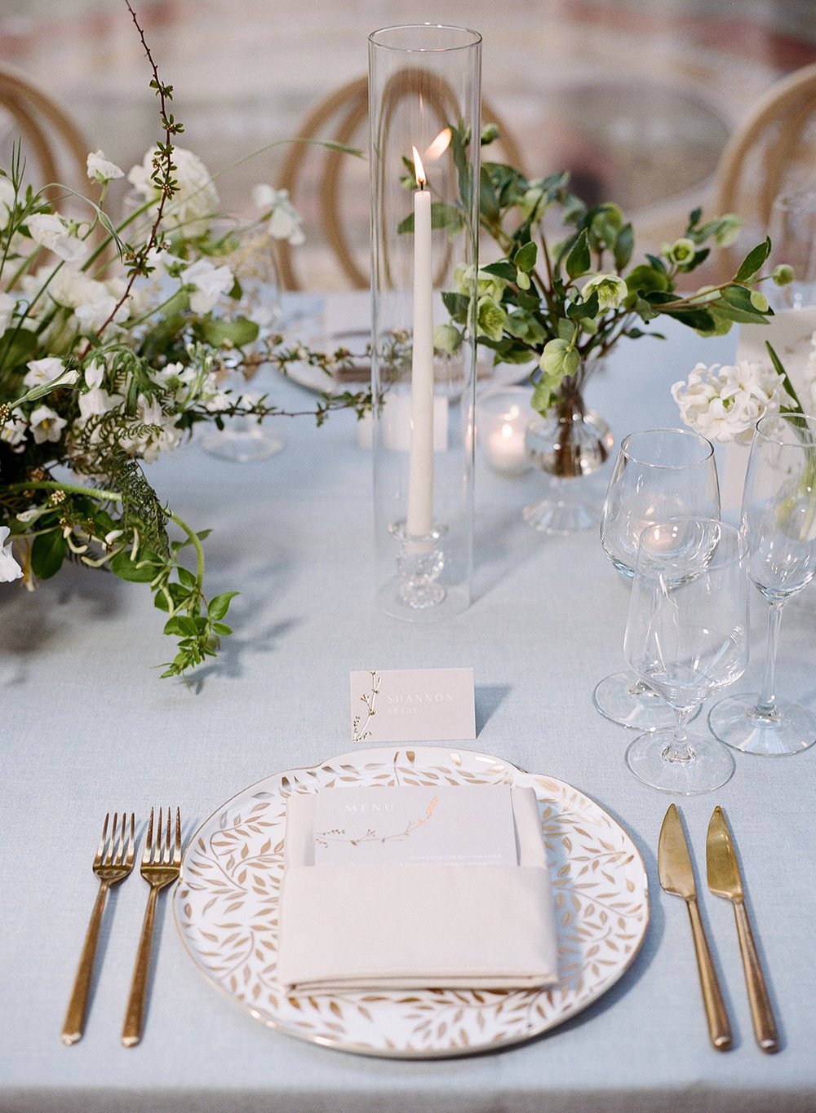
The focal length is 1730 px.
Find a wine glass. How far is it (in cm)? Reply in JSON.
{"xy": [626, 515], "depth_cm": 125.0}
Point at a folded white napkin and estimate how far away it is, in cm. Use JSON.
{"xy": [415, 917], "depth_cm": 105.3}
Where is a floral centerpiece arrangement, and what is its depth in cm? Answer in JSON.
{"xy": [587, 285], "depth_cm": 134.0}
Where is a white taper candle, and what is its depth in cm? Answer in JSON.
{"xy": [422, 371], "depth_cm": 131.9}
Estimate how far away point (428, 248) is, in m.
1.282
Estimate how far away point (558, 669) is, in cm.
131.9
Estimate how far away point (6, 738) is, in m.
1.248
